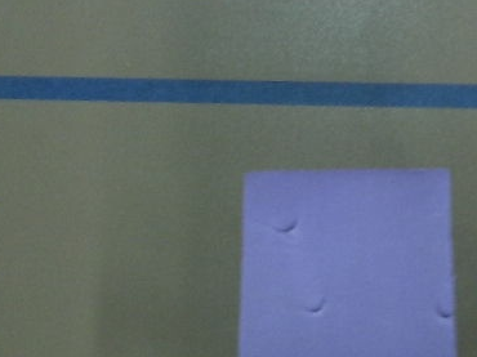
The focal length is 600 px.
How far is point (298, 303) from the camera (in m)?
0.171
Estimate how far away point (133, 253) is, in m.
0.237
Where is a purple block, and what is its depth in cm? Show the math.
Location: (348, 294)
Endpoints: (243, 276), (453, 274)
Span in pixels = sqrt((453 - 243)**2 + (276 - 274)**2) = 210 px
Actual span ~ 6.0 cm
Depth = focal length * actual span / span in pixels = 600 * 6.0 / 210 = 17.1 cm
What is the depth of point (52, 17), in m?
0.254
